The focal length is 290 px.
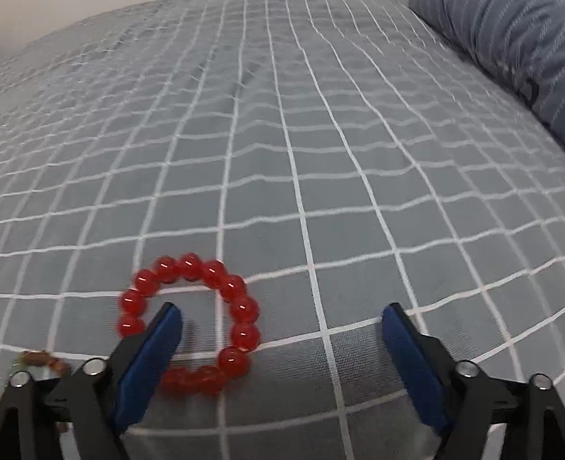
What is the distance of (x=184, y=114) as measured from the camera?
0.267 m

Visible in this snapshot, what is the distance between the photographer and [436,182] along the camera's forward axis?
20.0cm

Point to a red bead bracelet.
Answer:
(189, 324)

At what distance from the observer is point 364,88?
0.313m

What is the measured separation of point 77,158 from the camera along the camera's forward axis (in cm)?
22.7

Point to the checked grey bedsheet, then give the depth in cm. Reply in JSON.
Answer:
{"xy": [301, 159], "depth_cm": 21.7}

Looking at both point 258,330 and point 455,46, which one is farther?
point 455,46

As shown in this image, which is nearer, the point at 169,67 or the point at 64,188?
the point at 64,188

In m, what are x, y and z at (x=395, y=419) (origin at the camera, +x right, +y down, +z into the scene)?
(0.048, 0.080, 0.099)

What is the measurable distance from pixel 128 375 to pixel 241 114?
0.248m

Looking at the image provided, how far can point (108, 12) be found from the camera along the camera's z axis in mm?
595

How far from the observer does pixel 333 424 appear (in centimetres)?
9.9

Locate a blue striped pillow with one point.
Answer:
(563, 63)

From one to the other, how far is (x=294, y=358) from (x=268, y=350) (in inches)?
0.46

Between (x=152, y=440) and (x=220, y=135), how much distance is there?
0.226m

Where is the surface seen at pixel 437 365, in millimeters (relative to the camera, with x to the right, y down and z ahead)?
(46, 41, 72)

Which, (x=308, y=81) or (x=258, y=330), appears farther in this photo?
(x=308, y=81)

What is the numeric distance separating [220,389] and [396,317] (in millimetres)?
78

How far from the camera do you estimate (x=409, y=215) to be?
0.581 feet

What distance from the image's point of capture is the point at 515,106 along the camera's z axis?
1.115 ft
